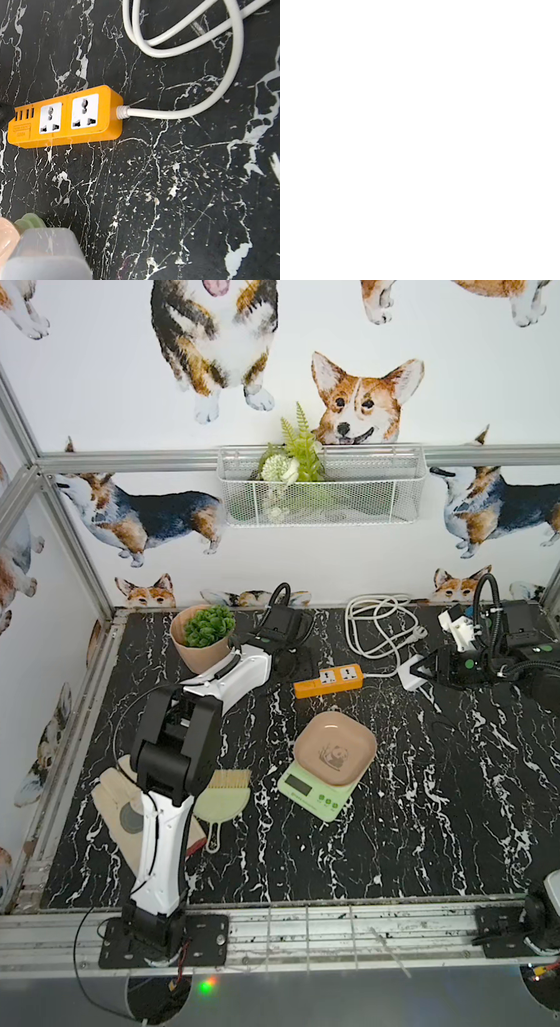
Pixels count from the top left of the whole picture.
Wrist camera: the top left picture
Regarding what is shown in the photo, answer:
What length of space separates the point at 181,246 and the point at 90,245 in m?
0.10

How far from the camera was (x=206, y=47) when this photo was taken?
0.941 ft

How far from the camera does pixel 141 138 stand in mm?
288

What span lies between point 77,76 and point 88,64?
0.02m

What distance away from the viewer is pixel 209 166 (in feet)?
0.86

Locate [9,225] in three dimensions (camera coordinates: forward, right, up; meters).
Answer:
(0.245, -0.138, -0.087)

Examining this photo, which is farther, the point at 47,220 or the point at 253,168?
the point at 47,220

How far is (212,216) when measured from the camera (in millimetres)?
251

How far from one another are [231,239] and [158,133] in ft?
0.36

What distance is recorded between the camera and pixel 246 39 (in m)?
0.28

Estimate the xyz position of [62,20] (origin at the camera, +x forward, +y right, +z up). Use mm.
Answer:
(366, -110, 159)

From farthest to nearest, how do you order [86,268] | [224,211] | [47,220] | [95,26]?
[95,26], [47,220], [224,211], [86,268]

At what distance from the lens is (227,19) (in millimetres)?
285

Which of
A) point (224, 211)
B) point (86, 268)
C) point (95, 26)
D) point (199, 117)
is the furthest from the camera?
point (95, 26)

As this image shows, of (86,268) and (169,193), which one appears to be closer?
(86,268)

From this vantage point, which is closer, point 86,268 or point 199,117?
point 86,268

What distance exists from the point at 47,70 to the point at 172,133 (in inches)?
7.82

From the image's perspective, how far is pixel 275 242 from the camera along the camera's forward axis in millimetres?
234

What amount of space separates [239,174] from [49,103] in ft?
0.67

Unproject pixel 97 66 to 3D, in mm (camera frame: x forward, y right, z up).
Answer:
(328, -55, 85)

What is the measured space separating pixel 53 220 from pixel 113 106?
151 mm

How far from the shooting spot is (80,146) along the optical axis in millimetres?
313

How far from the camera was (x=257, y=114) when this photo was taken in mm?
259
